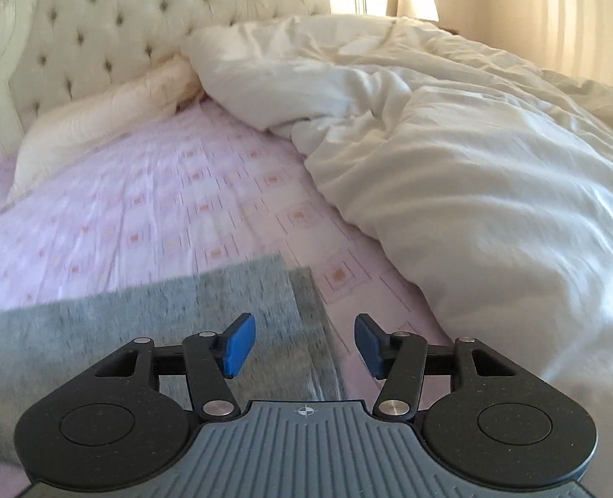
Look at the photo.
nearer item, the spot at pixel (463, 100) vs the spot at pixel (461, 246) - the spot at pixel (461, 246)
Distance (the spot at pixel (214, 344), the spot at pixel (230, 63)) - 571mm
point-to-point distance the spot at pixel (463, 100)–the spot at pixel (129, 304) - 333mm
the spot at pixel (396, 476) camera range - 38mm
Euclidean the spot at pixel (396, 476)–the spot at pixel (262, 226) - 241mm
